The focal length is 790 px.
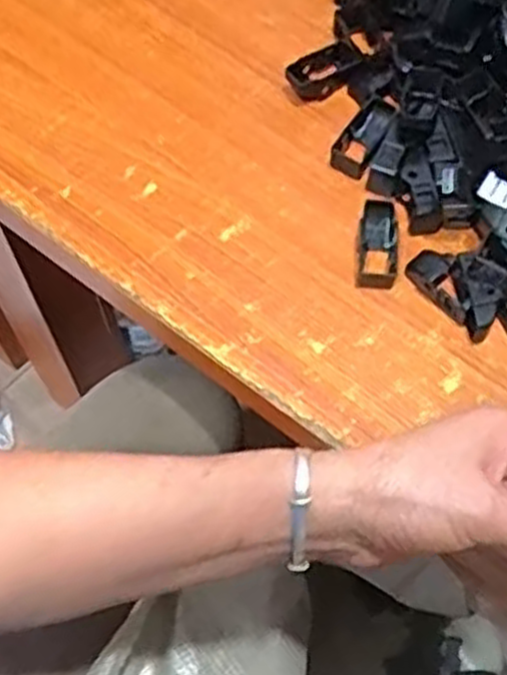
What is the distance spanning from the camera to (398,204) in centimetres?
48.4

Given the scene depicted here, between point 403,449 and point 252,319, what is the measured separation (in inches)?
5.82

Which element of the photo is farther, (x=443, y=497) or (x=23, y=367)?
(x=23, y=367)

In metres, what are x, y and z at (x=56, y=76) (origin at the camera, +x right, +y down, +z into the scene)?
(-0.124, -0.163, 0.542)

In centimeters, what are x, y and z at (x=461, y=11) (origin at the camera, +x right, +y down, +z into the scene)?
(13.0, -20.0, 51.3)

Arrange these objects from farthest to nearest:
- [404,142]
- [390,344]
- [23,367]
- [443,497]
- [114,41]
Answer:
[23,367] → [114,41] → [404,142] → [390,344] → [443,497]

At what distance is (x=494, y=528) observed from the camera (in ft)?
1.062

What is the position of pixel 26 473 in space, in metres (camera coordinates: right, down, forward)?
(-0.096, 0.058, 0.339)

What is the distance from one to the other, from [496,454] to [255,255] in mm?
200

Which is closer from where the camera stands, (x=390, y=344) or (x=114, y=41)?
(x=390, y=344)

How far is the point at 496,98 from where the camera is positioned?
50.7cm

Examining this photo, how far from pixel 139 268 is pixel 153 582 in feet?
0.654

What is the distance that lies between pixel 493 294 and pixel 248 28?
261 mm

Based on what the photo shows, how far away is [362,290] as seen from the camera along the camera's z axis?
1.533 feet

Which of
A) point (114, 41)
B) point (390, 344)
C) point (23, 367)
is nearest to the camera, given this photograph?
point (390, 344)

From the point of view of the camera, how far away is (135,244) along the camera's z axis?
18.97 inches

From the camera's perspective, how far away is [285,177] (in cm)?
50.9

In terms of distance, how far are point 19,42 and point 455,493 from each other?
41.7 centimetres

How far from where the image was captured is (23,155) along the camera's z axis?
0.510 metres

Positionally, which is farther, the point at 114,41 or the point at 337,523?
the point at 114,41

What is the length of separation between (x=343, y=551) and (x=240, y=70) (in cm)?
34.5

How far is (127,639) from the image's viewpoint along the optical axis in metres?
0.467

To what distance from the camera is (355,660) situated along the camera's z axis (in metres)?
0.902
